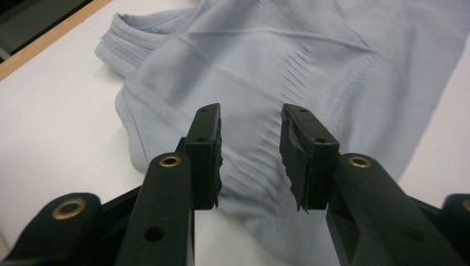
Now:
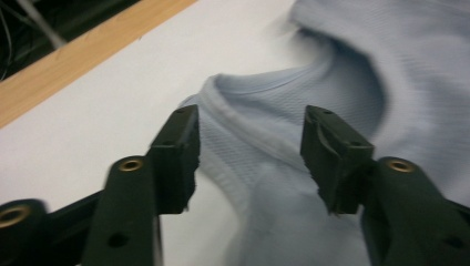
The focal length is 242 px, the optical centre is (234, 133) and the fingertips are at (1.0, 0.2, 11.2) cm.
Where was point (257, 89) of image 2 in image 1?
[159, 20]
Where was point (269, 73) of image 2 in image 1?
[163, 12]
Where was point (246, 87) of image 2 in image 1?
[149, 22]
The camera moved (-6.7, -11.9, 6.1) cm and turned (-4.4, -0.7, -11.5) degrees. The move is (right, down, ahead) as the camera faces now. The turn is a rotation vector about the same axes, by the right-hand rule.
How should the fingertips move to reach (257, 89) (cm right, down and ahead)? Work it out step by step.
Match in image 1: (159, 20)
Lens distortion: small
Without the rotation = (159, 20) rotated by (4.4, 0.7, 11.5) degrees = (186, -16)
Disparity in y = -16 − 89 = -105 px
Pixels from centre = -16 − 133 = -149 px
Depth = (focal length × move down − pixels from centre × move ahead) / disparity = (242 × (-11.9) − (-149) × 6.1) / (-105) = (-2879.8 − (-908.9)) / (-105) = -1970.9 / (-105) = 18.8 cm
Right of the camera = (x − centre x) × depth / focal length = (257 − 234) × 18.8 / 242 = 1.8 cm
Down from the camera = (y − centre y) × depth / focal length = (89 − 133) × 18.8 / 242 = -3.4 cm
Offset = (right, down, depth) − fingertips = (1.8, -3.4, 18.8) − (1.0, 0.2, 11.2) = (0.8, -3.6, 7.6) cm
Between the fingers? no
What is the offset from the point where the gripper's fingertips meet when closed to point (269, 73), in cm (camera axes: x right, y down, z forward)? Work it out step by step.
Match in image 1: (163, 12)
Lens distortion: small
Without the rotation = (163, 12) rotated by (4.4, 0.7, 11.5) degrees = (192, -24)
Disparity in y = -24 − 73 = -97 px
Pixels from centre = -24 − 133 = -157 px
Depth = (focal length × move down − pixels from centre × move ahead) / disparity = (242 × (-11.9) − (-157) × 6.1) / (-97) = (-2879.8 − (-957.7)) / (-97) = -1922.1 / (-97) = 19.8 cm
Right of the camera = (x − centre x) × depth / focal length = (269 − 234) × 19.8 / 242 = 2.9 cm
Down from the camera = (y − centre y) × depth / focal length = (73 − 133) × 19.8 / 242 = -4.9 cm
Offset = (right, down, depth) − fingertips = (2.9, -4.9, 19.8) − (1.0, 0.2, 11.2) = (1.9, -5.1, 8.6) cm
Between the fingers? no
